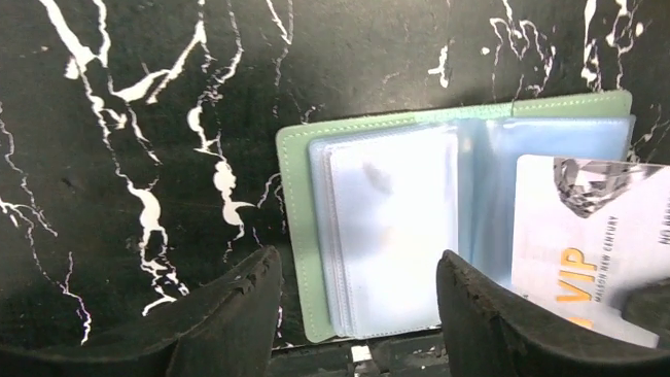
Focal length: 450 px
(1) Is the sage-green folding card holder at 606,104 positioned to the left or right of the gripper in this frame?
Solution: Should be right.
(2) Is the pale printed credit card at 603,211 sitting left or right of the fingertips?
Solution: Right, I think.
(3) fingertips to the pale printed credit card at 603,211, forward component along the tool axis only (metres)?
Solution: 0.01m from the fingertips.
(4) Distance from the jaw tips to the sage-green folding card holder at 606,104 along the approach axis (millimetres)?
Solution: Roughly 82mm.
